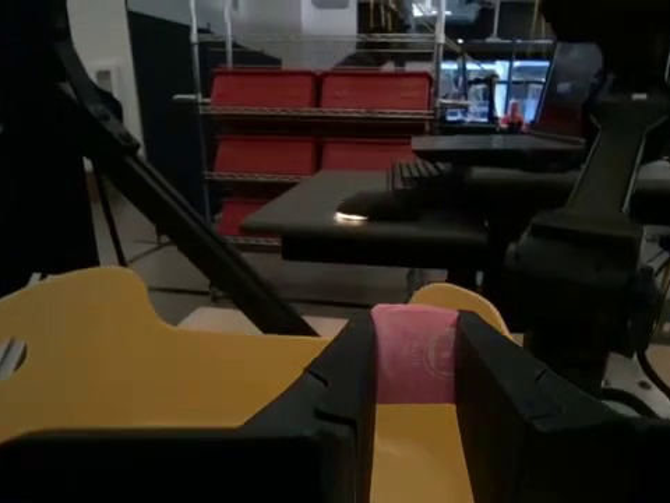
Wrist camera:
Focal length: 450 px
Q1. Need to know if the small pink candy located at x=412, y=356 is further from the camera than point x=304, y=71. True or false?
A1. false

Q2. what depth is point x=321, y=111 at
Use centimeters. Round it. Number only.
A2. 208

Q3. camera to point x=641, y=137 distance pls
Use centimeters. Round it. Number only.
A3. 35

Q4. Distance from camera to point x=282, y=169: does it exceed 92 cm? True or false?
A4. true

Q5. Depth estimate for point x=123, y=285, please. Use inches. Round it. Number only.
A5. 12

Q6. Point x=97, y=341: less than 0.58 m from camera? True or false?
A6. true

